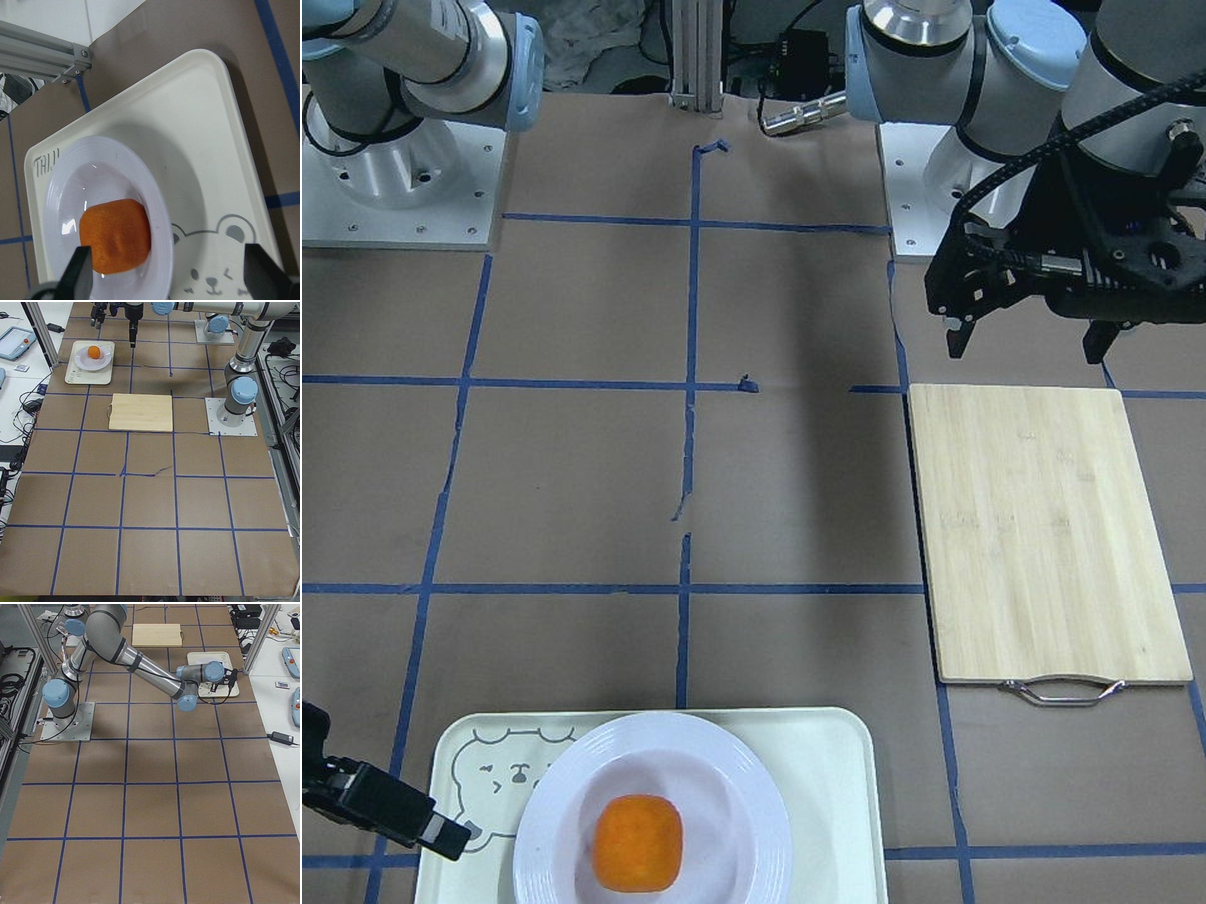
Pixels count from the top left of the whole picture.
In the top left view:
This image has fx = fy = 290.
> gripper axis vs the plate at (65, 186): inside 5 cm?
Nope.
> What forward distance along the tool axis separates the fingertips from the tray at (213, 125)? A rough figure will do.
Roughly 12 cm.
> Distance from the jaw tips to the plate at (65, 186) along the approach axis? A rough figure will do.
Roughly 22 cm.
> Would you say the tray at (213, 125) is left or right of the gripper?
Right.
